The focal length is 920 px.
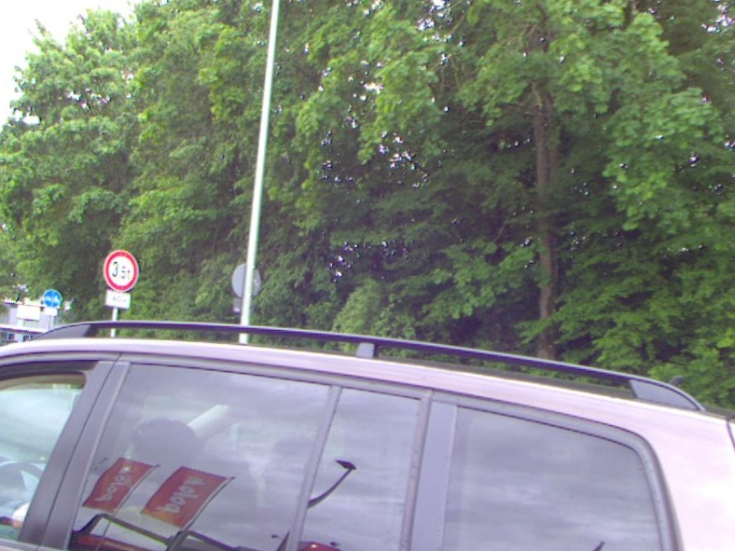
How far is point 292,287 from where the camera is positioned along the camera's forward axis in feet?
78.0

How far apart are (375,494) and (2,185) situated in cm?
3154

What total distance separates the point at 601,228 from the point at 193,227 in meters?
11.4

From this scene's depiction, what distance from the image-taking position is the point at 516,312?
21092 mm

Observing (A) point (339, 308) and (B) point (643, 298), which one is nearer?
(B) point (643, 298)

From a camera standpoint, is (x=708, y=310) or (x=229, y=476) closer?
(x=229, y=476)

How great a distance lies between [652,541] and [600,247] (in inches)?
604

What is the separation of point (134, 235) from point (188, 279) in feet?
13.4

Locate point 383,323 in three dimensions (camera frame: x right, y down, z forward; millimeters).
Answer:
(364, 1091, 21525)

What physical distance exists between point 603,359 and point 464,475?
51.4ft

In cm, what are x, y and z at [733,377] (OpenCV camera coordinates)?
(667, 180, 1671)

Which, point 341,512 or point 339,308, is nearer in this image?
point 341,512

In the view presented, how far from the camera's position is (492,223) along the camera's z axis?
19.9 m

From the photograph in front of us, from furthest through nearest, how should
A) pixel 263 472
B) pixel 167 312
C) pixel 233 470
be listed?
1. pixel 167 312
2. pixel 263 472
3. pixel 233 470

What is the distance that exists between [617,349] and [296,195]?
7.92 meters

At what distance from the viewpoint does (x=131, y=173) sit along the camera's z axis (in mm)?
32472

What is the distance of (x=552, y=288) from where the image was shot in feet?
60.7

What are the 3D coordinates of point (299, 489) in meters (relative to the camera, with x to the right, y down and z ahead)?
(-0.23, 0.70, 3.04)

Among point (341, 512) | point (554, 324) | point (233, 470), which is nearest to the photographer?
point (233, 470)

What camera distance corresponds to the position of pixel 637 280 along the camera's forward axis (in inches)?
669

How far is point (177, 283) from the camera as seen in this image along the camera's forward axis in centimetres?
2889

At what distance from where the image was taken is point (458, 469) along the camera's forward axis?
1780mm

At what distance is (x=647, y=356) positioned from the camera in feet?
62.0
